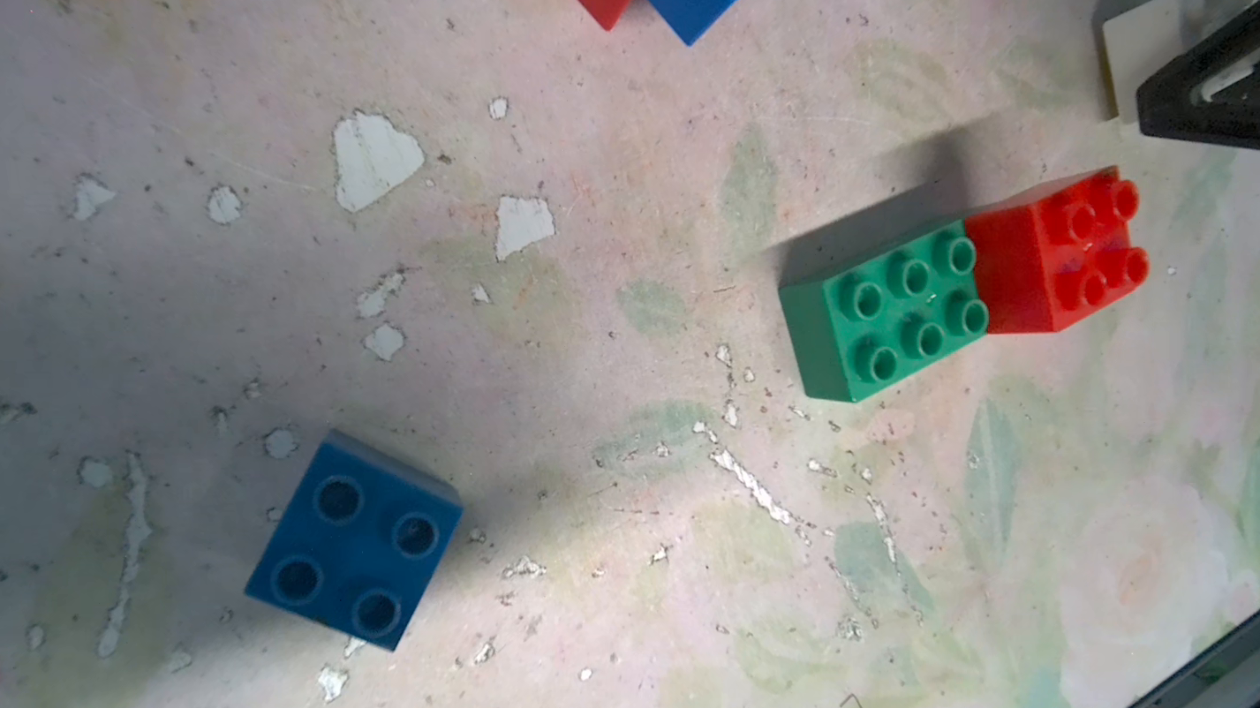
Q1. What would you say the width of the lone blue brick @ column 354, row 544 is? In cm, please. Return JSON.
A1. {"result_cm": 3.1}

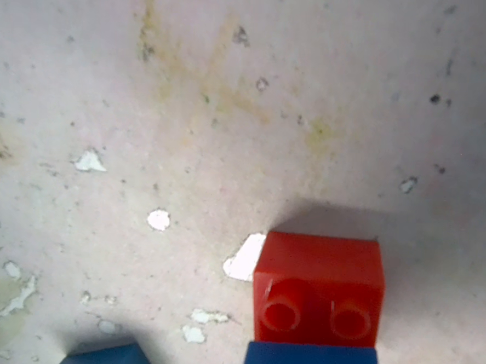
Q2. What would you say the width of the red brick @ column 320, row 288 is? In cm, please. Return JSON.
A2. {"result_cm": 3.1}

